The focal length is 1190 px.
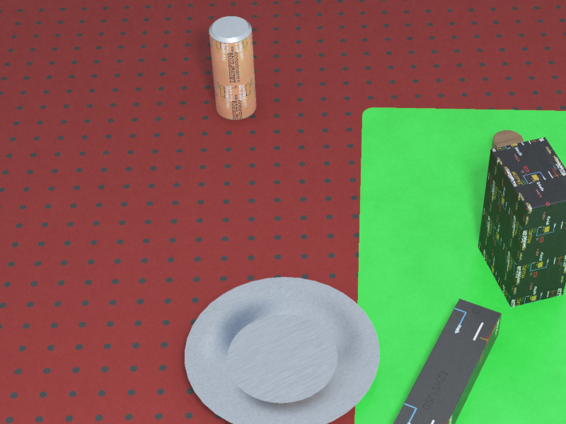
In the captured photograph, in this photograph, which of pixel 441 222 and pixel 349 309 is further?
pixel 441 222

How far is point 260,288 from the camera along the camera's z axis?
1.33 m

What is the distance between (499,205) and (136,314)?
0.42 meters

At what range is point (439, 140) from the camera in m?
1.51

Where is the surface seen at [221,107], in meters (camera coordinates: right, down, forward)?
(-0.079, -0.136, 1.534)

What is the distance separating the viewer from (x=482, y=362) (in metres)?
1.25

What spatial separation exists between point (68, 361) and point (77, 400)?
5.3cm

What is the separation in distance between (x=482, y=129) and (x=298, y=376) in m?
0.46

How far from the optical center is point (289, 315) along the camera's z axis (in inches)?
51.61

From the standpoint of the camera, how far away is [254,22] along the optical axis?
5.559ft

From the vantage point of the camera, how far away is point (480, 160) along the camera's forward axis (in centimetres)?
148.1

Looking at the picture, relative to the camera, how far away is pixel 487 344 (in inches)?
48.85

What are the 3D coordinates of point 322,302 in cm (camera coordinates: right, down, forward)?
(4.3, 10.0, 131.3)

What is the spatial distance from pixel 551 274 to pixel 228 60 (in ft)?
1.57

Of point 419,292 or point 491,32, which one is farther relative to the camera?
point 491,32

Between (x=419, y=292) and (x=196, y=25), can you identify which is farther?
(x=196, y=25)

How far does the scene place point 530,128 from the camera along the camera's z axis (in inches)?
59.77
